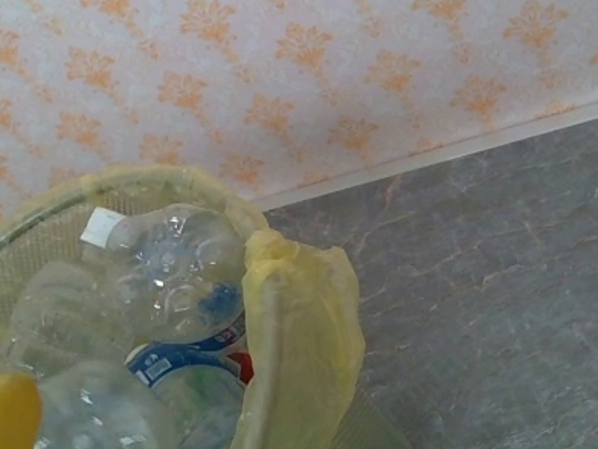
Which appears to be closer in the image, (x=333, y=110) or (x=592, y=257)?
(x=592, y=257)

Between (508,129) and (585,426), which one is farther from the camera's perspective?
(508,129)

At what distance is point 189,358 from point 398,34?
37.6 centimetres

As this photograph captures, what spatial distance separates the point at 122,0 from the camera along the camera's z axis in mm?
554

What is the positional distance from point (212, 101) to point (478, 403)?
39.8cm

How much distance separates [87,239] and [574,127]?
1.520 feet

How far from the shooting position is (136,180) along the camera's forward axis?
330 mm

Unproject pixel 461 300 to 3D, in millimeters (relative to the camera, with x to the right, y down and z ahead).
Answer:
(142, 65, 517)

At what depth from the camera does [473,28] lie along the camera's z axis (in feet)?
1.780

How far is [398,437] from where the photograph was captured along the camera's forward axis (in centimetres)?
40.9

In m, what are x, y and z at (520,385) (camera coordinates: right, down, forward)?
(0.169, 0.122, 0.452)

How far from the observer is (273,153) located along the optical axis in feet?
2.270

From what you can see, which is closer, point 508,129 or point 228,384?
point 228,384

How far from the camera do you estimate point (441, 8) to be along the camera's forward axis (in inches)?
20.87

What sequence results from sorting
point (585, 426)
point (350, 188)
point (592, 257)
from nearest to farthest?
point (585, 426)
point (592, 257)
point (350, 188)

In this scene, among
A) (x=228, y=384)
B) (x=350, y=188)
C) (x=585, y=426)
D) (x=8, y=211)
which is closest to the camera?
(x=228, y=384)

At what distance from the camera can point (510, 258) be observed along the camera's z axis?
517 millimetres

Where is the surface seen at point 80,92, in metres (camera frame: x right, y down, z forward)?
(-0.233, -0.142, 0.644)

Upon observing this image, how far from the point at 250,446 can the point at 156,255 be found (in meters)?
0.131

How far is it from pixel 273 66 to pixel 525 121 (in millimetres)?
270

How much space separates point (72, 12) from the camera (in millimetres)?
568

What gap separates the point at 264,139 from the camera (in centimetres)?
67.6
